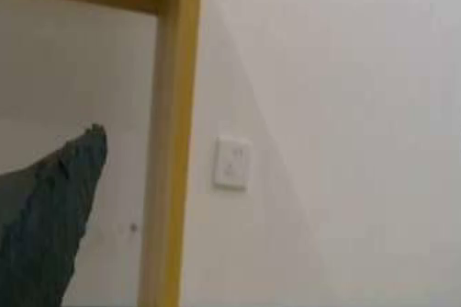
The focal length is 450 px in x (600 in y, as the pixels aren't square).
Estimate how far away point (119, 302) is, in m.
1.05
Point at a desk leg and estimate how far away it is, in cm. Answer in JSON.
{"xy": [166, 179], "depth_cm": 62.0}
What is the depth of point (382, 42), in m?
1.19
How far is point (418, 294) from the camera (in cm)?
128.3
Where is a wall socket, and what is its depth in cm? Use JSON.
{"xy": [232, 163], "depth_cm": 111.0}
